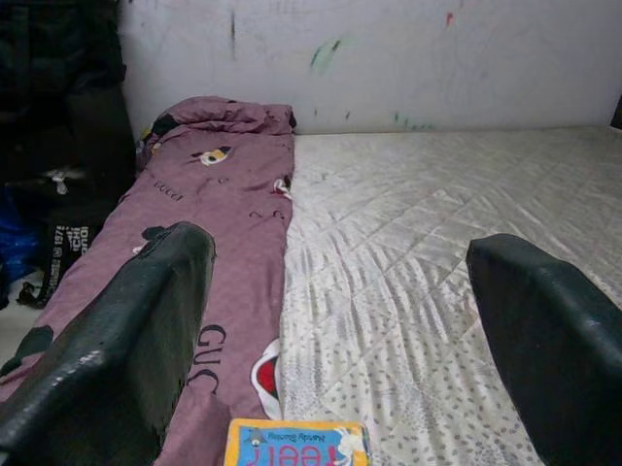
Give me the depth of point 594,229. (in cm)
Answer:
85.7 centimetres
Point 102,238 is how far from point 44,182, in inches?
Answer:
16.6 inches
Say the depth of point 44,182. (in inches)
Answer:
43.3 inches
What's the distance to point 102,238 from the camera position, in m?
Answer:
0.842 metres
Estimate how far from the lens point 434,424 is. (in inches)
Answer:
19.0 inches
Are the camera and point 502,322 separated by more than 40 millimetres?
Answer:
yes
